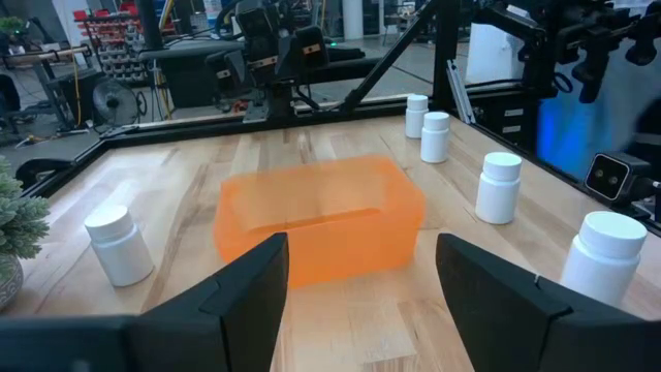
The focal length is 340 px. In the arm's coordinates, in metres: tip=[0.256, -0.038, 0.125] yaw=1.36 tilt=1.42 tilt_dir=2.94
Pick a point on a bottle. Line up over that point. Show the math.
Bottle: at (602, 261)
Where the gripper would land: below the image
Gap right in the image ≈ 0.187 m
Gap up in the image ≈ 0.106 m
Image right, in the arm's axes = (cos(yaw), sin(yaw)) = (cos(1.36), sin(1.36)) = (0.209, 0.978)
Image up, in the arm's axes = (-sin(yaw), cos(yaw)) = (-0.978, 0.209)
Move = gap right × image right + gap up × image up = 0.187 × (0.209, 0.978) + 0.106 × (-0.978, 0.209) = (-0.065, 0.205) m
Goal = tip + move = (0.256, -0.038) + (-0.065, 0.205) = (0.191, 0.167) m
Distance to move = √((-0.065)² + 0.205²) = 0.215 m
Lined up before moving (within 0.02 m)? 0.215 ≥ 0.02, so no
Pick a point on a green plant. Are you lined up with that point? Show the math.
Green plant: at (24, 227)
Where the gripper would land: below the image
Gap right in the image ≈ -0.303 m
Gap up in the image ≈ 0.164 m
Image right, in the arm's axes = (cos(yaw), sin(yaw)) = (cos(1.36), sin(1.36)) = (0.209, 0.978)
Image up, in the arm's axes = (-sin(yaw), cos(yaw)) = (-0.978, 0.209)
Move = gap right × image right + gap up × image up = -0.303 × (0.209, 0.978) + 0.164 × (-0.978, 0.209) = (-0.224, -0.262) m
Goal = tip + move = (0.256, -0.038) + (-0.224, -0.262) = (0.032, -0.300) m
Distance to move = √((-0.224)² + (-0.262)²) = 0.345 m
Lined up (within 0.02 m)? 0.345 ≥ 0.02, so no
